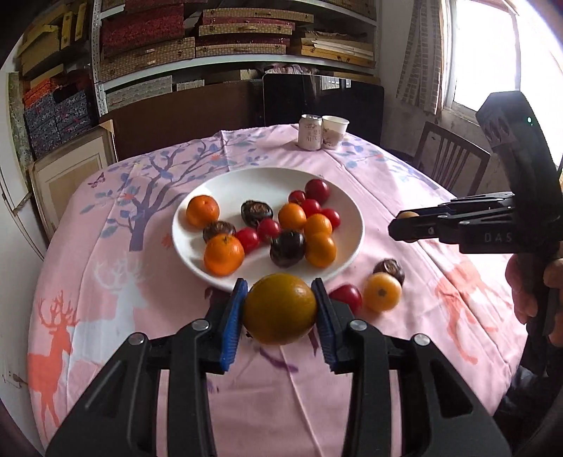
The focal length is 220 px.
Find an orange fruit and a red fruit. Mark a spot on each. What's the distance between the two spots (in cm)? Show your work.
Orange fruit: pixel (223, 256), depth ≈ 21.8 cm
Red fruit: pixel (317, 189), depth ≈ 32.3 cm
Difference in the image plane ≈ 14.6 cm
Depth difference = 32.3 - 21.8 = 10.5 cm
Distance = √(difference in the image plane² + depth difference²) = √(14.6² + 10.5²) = 18.0 cm
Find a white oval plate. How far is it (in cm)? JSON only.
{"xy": [270, 186], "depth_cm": 37.1}
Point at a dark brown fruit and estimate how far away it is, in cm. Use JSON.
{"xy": [387, 265], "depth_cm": 23.6}
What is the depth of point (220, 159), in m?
0.487
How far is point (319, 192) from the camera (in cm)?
32.3
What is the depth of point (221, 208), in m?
0.325
